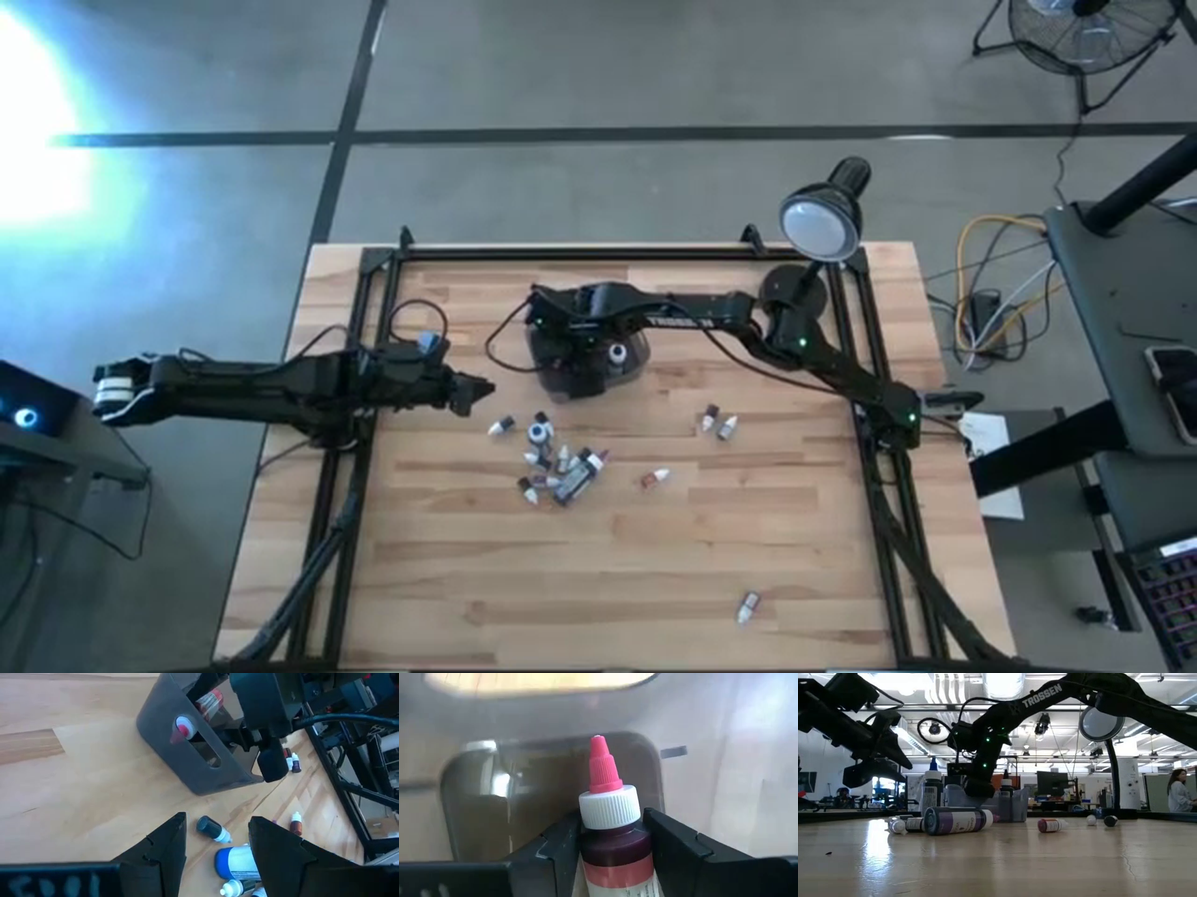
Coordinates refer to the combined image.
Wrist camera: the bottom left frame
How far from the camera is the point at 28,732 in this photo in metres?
0.153

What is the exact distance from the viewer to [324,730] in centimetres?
62.3

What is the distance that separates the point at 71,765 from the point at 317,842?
48.7 centimetres

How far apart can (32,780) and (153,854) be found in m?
0.138

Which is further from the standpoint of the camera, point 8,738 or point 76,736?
point 76,736

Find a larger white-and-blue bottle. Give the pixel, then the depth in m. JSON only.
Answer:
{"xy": [240, 863], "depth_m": 0.204}

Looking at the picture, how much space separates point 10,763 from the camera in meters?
0.140

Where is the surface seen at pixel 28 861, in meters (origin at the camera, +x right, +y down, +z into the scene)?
(-0.112, 0.048, 0.129)

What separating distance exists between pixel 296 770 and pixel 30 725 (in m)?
0.490

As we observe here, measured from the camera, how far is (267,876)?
0.084 metres

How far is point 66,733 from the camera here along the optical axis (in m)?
0.170

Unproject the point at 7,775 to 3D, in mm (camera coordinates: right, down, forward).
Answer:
(-133, -9, 137)

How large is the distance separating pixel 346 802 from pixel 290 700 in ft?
2.340

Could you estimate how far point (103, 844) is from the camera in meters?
0.162

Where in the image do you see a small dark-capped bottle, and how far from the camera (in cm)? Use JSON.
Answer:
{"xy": [212, 828], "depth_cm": 22.4}

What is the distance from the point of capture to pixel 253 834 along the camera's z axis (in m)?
0.098

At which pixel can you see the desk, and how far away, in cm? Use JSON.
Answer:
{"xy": [74, 785], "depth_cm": 16.2}

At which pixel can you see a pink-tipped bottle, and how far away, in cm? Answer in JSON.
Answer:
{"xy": [183, 728], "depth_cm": 17.8}

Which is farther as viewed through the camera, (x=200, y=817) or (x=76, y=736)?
(x=200, y=817)

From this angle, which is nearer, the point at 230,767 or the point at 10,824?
the point at 10,824

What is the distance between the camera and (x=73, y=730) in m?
0.175
